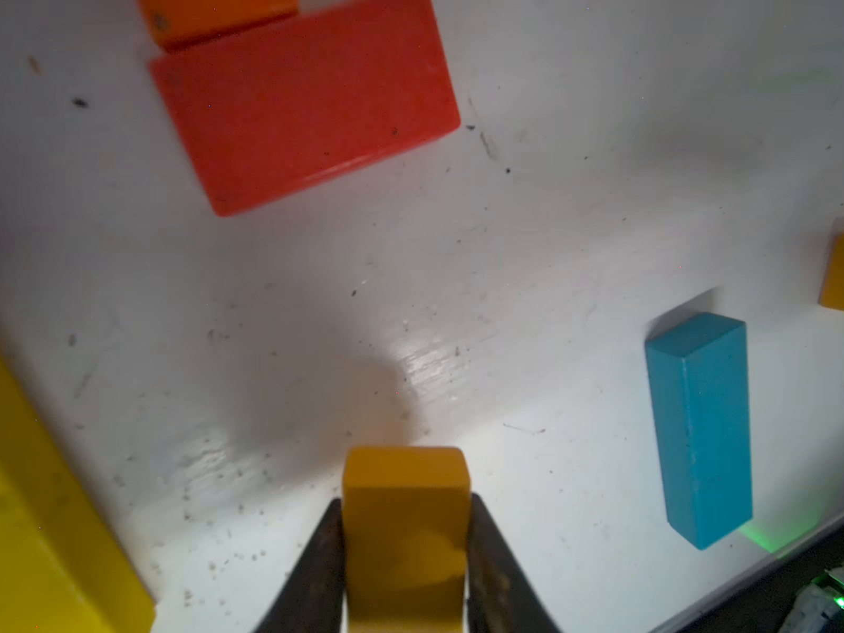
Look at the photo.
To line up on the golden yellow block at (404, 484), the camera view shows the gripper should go up.
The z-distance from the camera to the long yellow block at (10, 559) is 0.078 m.
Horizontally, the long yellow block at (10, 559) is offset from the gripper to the left.
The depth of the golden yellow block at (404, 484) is 0.078 m.
